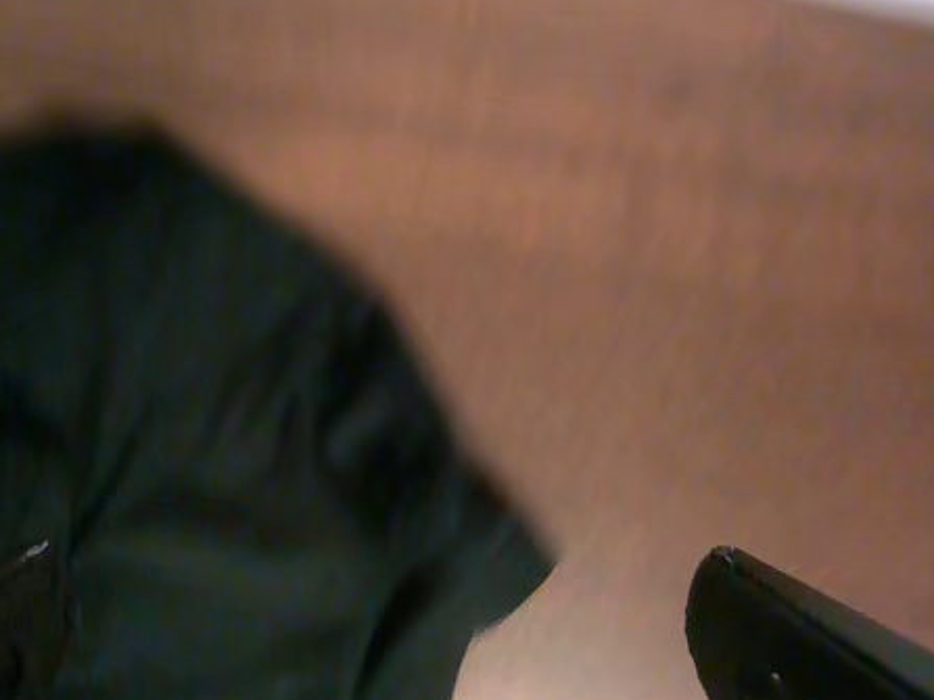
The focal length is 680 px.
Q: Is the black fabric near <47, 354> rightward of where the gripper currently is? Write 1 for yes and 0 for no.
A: 0
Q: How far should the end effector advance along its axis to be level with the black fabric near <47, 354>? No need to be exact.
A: 15cm
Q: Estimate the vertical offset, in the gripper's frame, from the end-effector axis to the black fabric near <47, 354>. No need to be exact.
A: down: 4cm
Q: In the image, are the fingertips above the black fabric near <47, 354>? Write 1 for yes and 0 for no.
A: 0
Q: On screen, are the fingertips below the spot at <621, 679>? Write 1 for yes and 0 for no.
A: 0
